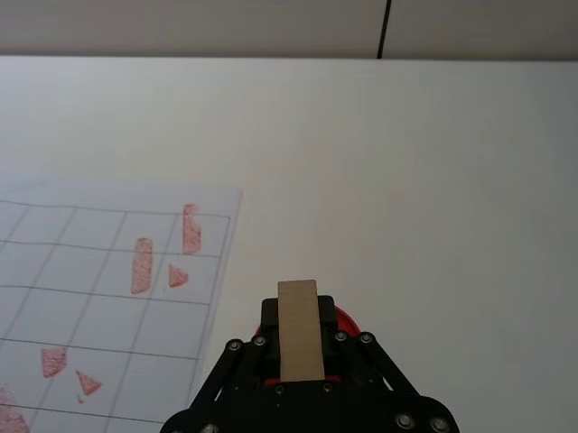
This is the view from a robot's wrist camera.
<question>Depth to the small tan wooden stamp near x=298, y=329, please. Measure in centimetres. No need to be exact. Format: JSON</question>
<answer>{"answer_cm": 16}</answer>
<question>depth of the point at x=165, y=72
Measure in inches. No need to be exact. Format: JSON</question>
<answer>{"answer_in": 14}</answer>
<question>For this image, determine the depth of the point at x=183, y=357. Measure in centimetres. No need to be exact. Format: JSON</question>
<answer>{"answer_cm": 21}</answer>
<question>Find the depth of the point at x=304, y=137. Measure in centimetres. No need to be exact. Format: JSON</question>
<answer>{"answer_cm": 30}</answer>
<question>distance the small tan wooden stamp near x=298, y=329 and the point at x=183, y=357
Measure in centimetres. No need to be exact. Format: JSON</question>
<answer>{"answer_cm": 9}</answer>
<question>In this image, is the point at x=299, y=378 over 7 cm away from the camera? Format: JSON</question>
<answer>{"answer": true}</answer>
